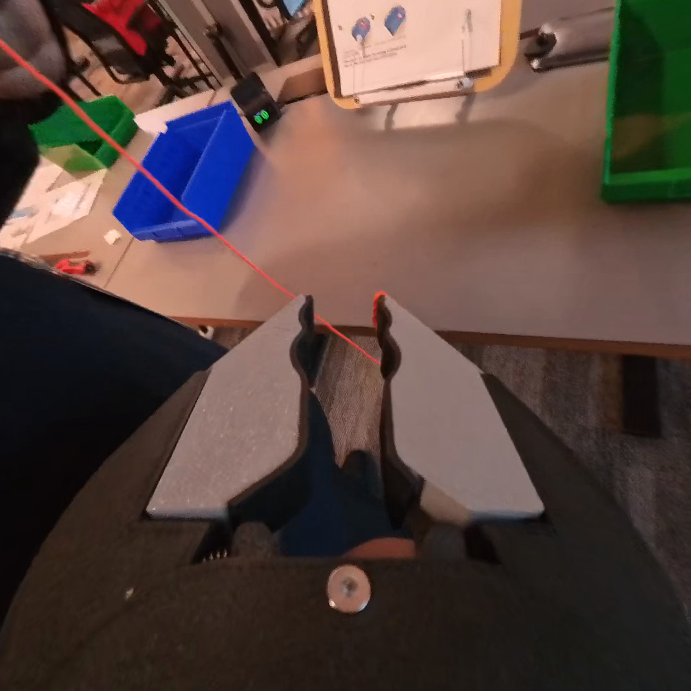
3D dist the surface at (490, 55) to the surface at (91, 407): 26.9 inches
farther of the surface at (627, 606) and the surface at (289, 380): the surface at (289, 380)
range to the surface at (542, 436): 3.1 inches
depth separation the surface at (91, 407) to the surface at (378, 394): 43.5 inches
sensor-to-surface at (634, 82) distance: 19.9 inches
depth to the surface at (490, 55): 21.4 inches
